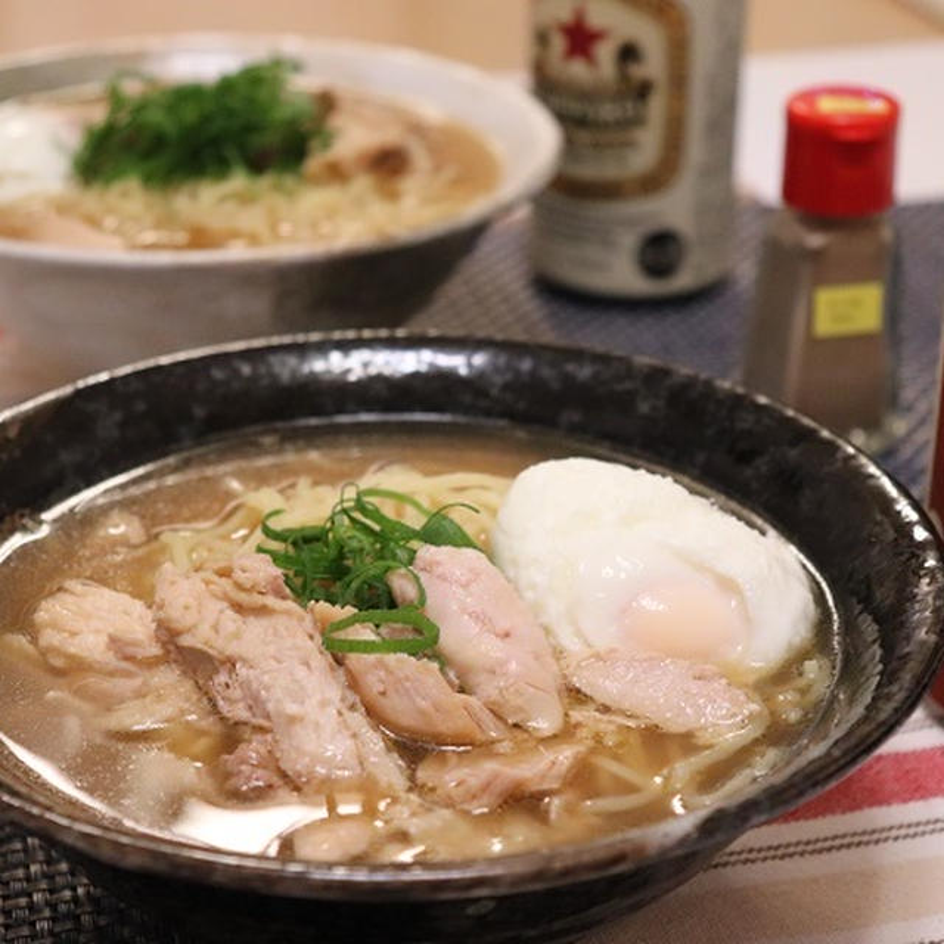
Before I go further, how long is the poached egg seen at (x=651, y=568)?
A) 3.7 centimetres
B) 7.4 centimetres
B) 7.4 centimetres
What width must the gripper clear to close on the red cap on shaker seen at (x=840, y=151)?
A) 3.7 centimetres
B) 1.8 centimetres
A) 3.7 centimetres
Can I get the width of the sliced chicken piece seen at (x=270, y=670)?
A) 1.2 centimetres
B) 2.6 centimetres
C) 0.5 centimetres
B) 2.6 centimetres
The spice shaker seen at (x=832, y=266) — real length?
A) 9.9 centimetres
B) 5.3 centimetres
A) 9.9 centimetres
